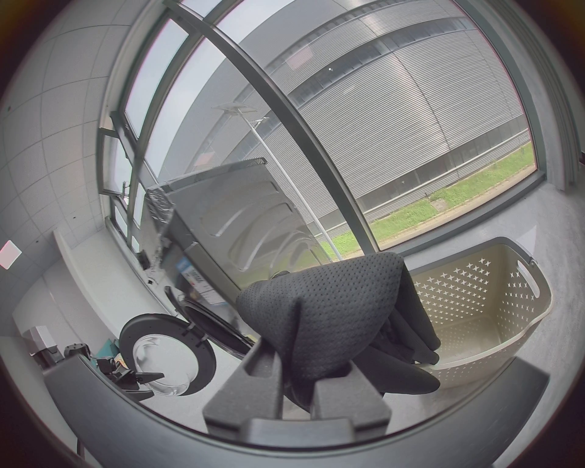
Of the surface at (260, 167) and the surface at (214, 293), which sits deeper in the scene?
surface at (260, 167)

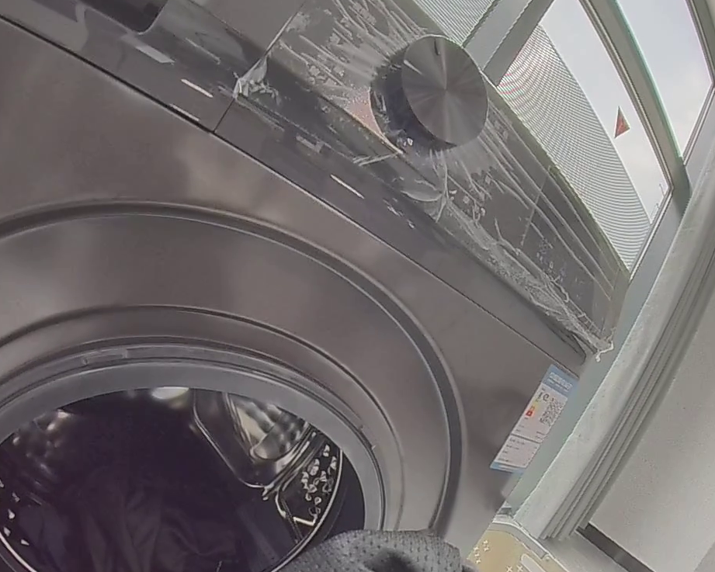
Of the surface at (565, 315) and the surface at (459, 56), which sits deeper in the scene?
surface at (565, 315)

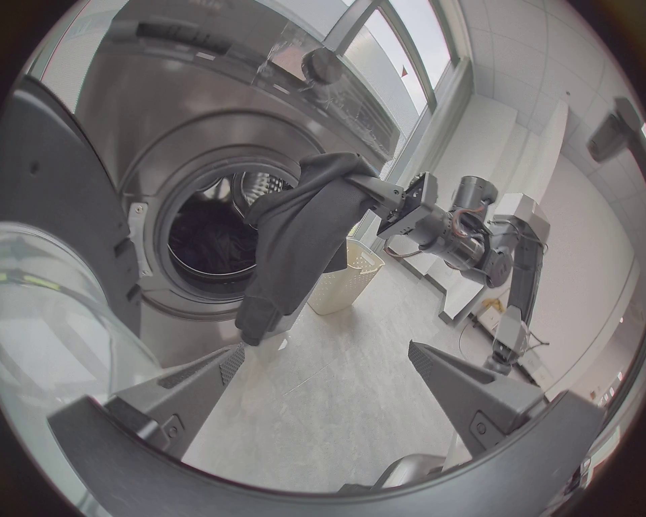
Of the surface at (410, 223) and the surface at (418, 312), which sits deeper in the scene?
surface at (418, 312)

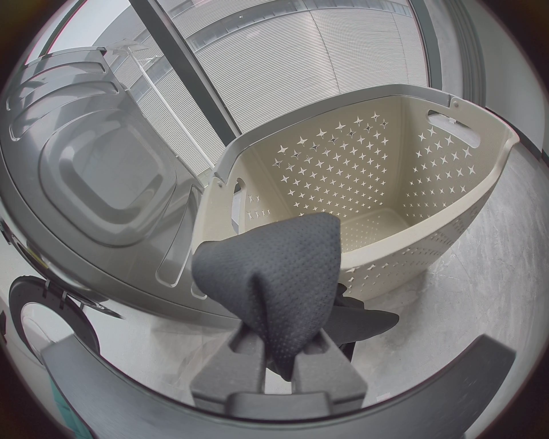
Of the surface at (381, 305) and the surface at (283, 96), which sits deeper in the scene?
surface at (283, 96)

